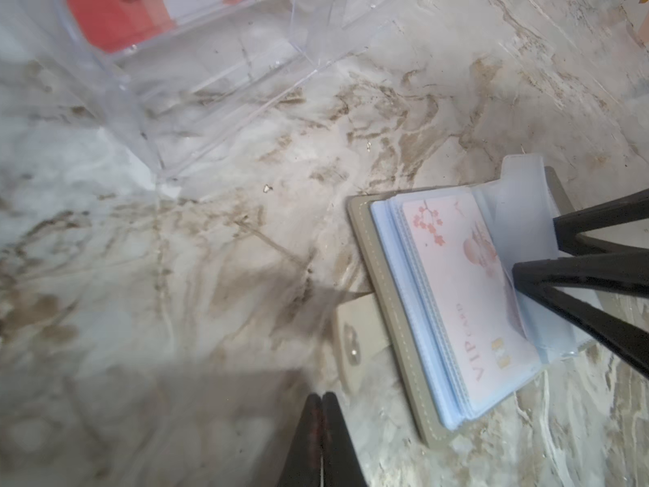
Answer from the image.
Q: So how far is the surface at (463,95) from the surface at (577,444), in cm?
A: About 20.8cm, straight-line.
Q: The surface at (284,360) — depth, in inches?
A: It's roughly 3.8in from the lens.
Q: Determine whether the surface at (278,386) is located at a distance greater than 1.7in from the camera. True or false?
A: true
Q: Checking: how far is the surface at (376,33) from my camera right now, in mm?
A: The depth is 183mm.
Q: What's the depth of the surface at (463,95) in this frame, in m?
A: About 0.201m.
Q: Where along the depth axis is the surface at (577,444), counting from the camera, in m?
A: It's about 0.140m away.
